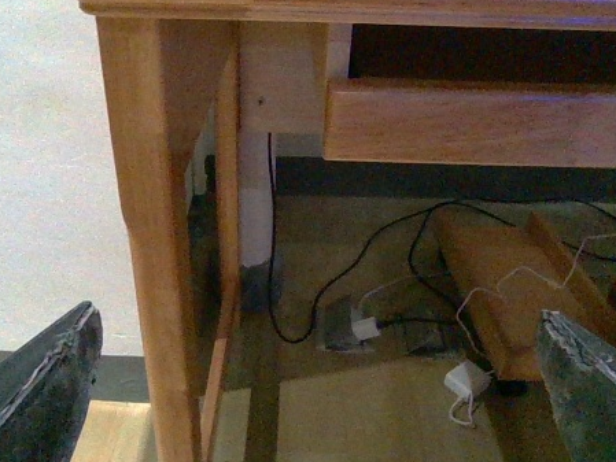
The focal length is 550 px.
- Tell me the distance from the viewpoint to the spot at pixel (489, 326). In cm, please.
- Somewhere near 106.4 centimeters.
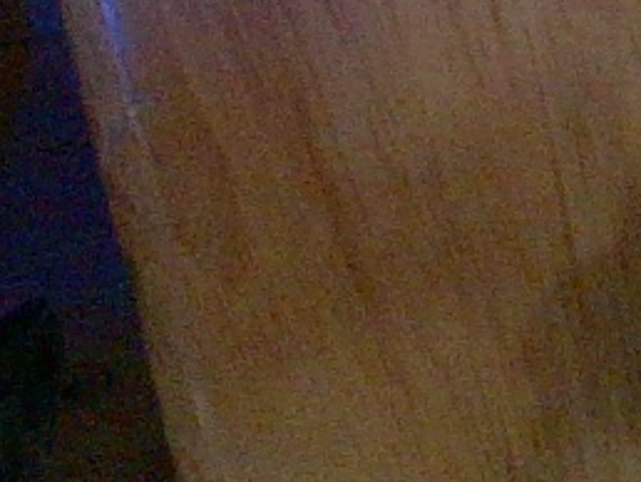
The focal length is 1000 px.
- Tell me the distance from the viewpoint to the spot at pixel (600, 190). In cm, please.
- Somewhere near 7.9 centimeters.
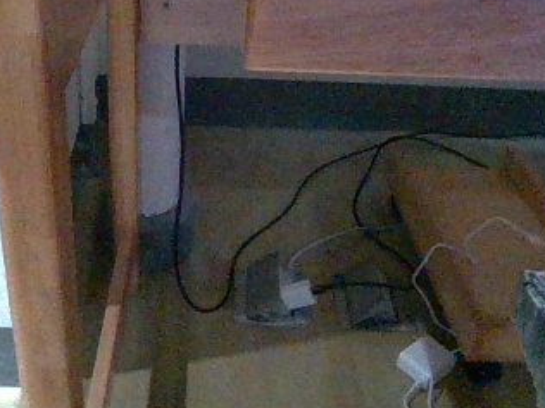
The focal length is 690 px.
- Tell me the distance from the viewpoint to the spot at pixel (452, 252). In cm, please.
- Somewhere near 112.7 centimeters.
